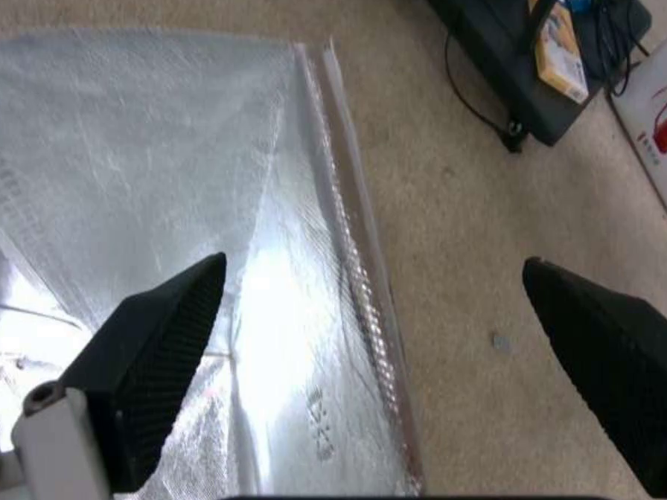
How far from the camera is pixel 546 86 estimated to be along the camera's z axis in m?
0.59

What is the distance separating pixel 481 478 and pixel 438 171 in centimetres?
31.9

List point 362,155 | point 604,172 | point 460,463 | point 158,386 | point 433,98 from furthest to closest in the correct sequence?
point 604,172, point 433,98, point 362,155, point 460,463, point 158,386

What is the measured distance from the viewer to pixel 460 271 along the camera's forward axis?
19.39 inches

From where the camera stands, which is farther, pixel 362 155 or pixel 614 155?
pixel 614 155

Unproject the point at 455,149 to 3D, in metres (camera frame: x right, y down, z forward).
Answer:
(0.199, -0.122, 0.577)

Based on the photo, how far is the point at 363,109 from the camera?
53.8 cm

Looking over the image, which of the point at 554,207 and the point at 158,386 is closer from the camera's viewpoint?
the point at 158,386

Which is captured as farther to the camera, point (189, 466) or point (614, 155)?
point (614, 155)

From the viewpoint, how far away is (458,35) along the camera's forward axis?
614 millimetres

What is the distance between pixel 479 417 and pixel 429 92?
15.52 inches

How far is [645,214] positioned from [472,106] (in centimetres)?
41.7

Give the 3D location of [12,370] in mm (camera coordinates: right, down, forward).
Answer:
(-249, 70, 283)

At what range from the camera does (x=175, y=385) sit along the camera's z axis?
0.08 meters

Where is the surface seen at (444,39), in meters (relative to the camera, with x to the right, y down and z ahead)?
(0.211, -0.302, 0.676)

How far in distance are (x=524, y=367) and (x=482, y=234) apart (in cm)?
15.2

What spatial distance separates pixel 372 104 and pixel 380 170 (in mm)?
92

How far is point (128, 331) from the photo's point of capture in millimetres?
74

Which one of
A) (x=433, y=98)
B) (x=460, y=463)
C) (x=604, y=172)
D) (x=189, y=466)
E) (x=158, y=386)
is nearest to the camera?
(x=158, y=386)

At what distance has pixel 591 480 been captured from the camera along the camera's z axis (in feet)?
1.46

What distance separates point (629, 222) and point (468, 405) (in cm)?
51.9

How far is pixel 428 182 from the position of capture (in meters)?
0.53

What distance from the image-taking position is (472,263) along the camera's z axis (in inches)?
19.88
